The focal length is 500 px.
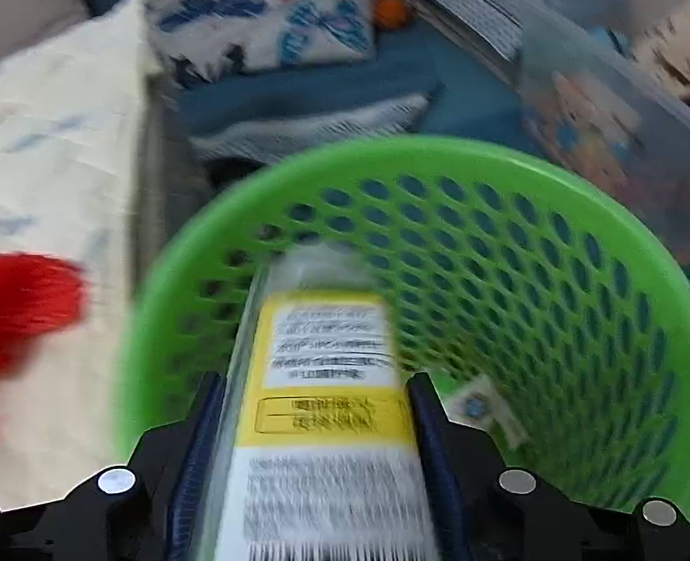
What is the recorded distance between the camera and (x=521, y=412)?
1.181 ft

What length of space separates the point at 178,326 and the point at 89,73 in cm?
32.0

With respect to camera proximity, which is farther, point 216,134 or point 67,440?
point 216,134

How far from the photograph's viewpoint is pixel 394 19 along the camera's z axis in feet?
3.353

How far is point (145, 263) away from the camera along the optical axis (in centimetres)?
26.1

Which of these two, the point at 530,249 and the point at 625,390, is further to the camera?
the point at 530,249

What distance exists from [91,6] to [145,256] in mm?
1107

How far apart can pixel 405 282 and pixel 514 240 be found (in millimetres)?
86

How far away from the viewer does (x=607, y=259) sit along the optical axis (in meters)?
0.244

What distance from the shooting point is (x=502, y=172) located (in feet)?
0.881

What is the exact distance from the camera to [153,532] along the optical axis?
0.225 feet

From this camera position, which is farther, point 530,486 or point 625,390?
point 625,390

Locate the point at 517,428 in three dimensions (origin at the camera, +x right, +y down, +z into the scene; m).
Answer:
(0.132, 0.112, 0.351)

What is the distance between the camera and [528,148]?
0.732 m

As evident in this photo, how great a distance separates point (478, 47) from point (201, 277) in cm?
87.8

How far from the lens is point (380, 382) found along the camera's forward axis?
106mm

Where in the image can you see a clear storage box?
(675, 119)

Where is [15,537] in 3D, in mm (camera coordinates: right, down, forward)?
(-54, 44, 61)

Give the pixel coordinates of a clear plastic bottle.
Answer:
(324, 466)

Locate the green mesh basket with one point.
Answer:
(554, 256)
